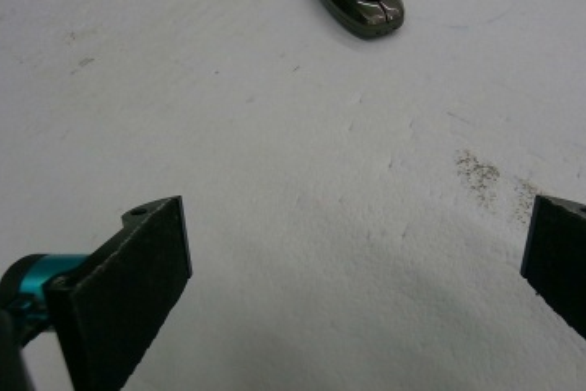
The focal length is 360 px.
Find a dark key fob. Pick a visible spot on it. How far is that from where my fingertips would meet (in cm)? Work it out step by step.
Where the fingertips would meet: at (345, 215), depth ~ 11.2 cm
Dark key fob: at (371, 18), depth ~ 19.2 cm
Ahead = object depth - fingertip depth = 19.2 - 11.2 = 8.0 cm
Right of the fingertips ~ 2.1 cm
Down from the fingertips ~ -10.3 cm
Distance = sqrt(ahead**2 + right**2 + down**2) = sqrt(8.0**2 + 2.1**2 + (-10.3)**2) = 13.2 cm
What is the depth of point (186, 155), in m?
0.163
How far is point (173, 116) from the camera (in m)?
0.178
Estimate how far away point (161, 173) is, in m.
0.159
